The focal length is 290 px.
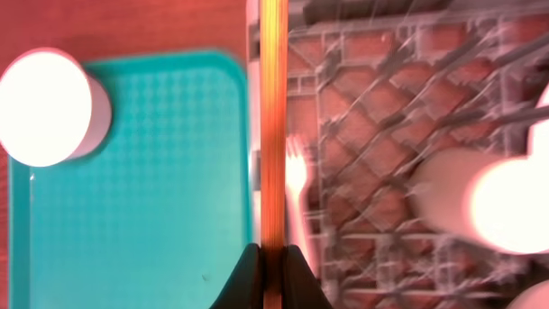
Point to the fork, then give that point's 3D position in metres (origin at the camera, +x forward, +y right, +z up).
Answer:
(297, 186), at (0.265, 0.020, -0.028)

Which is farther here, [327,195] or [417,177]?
[327,195]

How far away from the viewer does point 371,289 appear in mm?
284

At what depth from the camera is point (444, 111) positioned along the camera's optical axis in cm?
28.2

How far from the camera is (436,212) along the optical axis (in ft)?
0.729

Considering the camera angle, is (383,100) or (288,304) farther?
(383,100)

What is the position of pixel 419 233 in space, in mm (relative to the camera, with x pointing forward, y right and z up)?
(279, 138, -76)

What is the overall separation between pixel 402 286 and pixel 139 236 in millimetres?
284

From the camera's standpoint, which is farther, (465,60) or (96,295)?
(96,295)

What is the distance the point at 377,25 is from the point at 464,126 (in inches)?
5.06

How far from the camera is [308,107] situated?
302mm

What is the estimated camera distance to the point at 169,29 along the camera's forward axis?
333 mm

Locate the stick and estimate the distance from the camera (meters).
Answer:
(272, 101), 0.085 meters

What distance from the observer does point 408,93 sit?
0.942ft

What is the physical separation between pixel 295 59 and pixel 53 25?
309 millimetres

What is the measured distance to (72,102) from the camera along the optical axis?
29.8 cm

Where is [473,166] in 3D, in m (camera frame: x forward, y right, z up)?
(0.191, 0.131, -0.008)

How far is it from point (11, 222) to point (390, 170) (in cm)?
43.8

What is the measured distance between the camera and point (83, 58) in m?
0.351
